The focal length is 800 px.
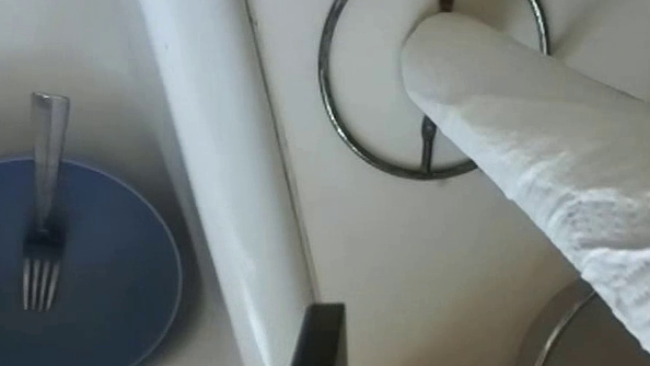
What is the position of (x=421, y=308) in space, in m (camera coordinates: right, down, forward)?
(0.057, 0.073, 0.460)

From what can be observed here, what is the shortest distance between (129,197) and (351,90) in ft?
0.677

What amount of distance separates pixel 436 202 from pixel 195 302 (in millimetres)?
220

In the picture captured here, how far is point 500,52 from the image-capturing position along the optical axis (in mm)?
326

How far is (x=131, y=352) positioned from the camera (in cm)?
56.0

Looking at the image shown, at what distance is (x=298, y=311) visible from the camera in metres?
0.431

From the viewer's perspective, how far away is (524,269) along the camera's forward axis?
1.528 ft

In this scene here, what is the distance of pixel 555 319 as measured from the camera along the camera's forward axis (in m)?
0.459

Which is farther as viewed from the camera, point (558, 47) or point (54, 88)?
point (54, 88)

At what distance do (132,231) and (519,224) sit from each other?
10.30 inches

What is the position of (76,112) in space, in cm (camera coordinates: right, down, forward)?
(-16.6, -4.6, 56.8)

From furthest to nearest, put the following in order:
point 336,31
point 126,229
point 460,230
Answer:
point 126,229 > point 460,230 > point 336,31

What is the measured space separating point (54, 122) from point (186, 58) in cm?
13.9

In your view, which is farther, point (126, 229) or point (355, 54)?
point (126, 229)

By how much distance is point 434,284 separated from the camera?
1.495 ft

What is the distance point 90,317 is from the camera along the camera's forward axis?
1.888 ft

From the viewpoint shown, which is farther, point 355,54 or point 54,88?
point 54,88

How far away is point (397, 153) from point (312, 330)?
286mm

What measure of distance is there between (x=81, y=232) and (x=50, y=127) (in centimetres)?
11.0

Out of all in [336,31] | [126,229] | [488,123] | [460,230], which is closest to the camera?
[488,123]

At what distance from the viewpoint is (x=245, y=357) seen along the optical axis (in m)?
0.441

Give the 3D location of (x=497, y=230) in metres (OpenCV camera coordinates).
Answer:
(0.099, 0.027, 0.452)

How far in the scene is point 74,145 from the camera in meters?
0.576
